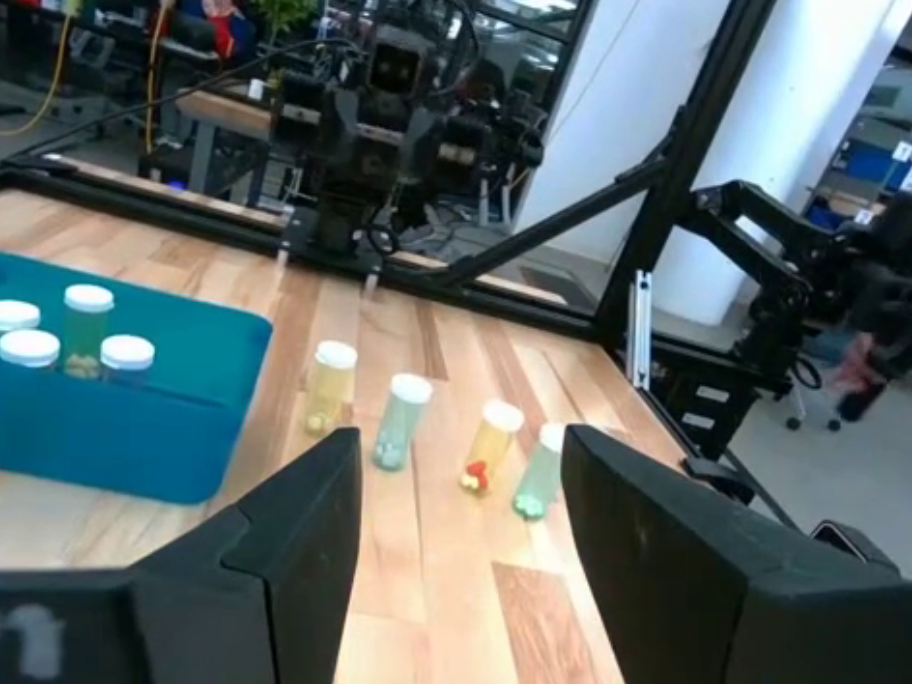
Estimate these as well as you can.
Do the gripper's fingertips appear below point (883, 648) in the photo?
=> No.
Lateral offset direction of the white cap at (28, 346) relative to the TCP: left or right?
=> Left.
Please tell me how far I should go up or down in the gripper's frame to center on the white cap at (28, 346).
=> 5.2 centimetres down.
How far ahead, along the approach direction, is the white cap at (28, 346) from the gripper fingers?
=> 19.8 centimetres.
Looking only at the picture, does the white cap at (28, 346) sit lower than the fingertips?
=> No.
